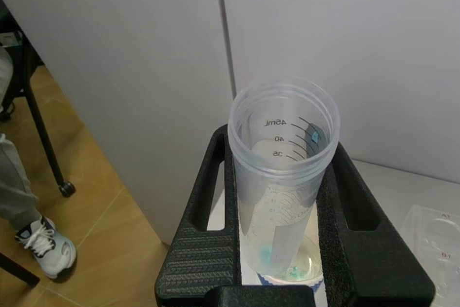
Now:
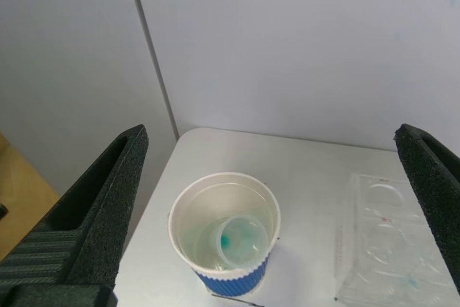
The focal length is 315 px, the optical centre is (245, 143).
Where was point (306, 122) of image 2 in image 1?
[370, 146]
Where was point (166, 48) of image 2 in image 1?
[245, 68]
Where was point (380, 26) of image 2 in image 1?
[458, 67]
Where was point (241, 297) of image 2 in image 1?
out of view
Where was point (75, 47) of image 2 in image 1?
[163, 60]
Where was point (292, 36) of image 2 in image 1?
[367, 68]
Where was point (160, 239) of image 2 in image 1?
hidden
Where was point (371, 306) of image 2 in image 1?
out of view
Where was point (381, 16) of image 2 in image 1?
out of view
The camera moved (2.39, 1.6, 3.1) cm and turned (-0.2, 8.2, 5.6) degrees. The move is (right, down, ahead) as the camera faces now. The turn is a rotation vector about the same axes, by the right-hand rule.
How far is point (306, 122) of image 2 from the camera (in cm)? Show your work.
In image 1: (370, 146)
Lens distortion: small
Without the rotation = (370, 146) rotated by (0.2, -8.2, -5.6) degrees = (320, 135)
Shift in x = 320 − 306 = 14 px
Pixels from centre = 320 − 245 = 75 px
Depth = (focal length × move right − pixels from centre × move ahead) / shift = (315 × 2.39 − 75 × 3.1) / 14 = (752.85 − 232.5) / 14 = 520.35 / 14 = 37.2 cm
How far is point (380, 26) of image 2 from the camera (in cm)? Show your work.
In image 1: (458, 67)
Lens distortion: small
Without the rotation = (458, 67) rotated by (0.2, -8.2, -5.6) degrees = (390, 55)
Shift in y = 55 − 26 = 29 px
Pixels from centre = 55 − 143 = -88 px
Depth = (focal length × move down − pixels from centre × move ahead) / shift = (315 × 1.6 − (-88) × 3.1) / 29 = (504 − (-272.8)) / 29 = 776.8 / 29 = 26.8 cm
